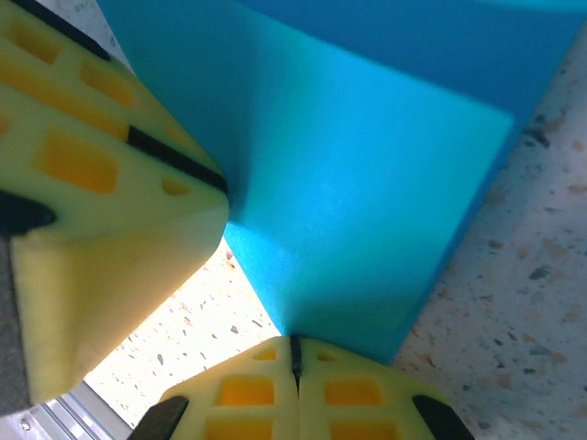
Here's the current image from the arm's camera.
the surface at x=366, y=325 depth from viewpoint: 7.6 cm
the surface at x=337, y=172 depth from viewpoint: 6.7 cm
the surface at x=342, y=234 depth from viewpoint: 7.1 cm
